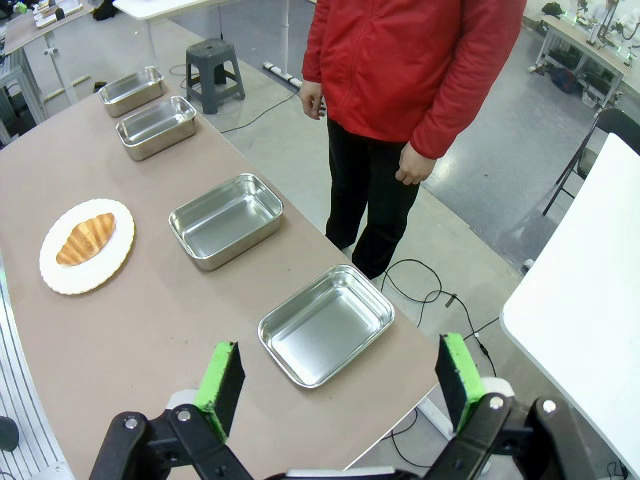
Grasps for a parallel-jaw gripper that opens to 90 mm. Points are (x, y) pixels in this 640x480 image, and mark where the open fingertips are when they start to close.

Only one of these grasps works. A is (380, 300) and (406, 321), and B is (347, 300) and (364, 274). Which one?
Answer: B

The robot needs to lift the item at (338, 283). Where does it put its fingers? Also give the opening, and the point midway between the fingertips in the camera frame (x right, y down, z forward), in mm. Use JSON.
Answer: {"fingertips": [[339, 346], [367, 368]], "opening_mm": 53, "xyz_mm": [49, 167, 528]}

